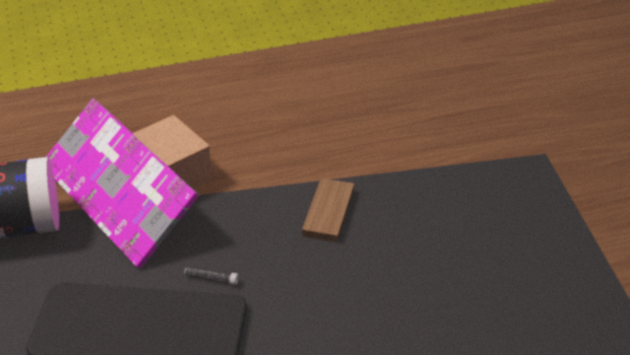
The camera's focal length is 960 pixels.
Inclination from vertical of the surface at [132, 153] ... 54°
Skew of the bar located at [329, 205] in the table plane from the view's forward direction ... 14°
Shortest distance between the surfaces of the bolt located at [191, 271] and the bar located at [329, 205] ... 6.9 cm
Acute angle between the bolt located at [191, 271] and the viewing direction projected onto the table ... 77°
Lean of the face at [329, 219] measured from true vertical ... 90°
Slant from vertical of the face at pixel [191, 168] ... 0°
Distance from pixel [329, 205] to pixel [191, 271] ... 13.2 cm
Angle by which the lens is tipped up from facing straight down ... 49°
